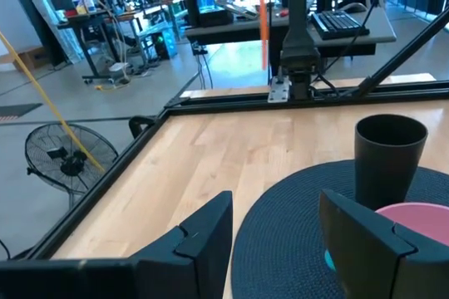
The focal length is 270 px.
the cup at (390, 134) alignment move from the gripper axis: right: 17cm, then down: 4cm
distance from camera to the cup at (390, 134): 35cm
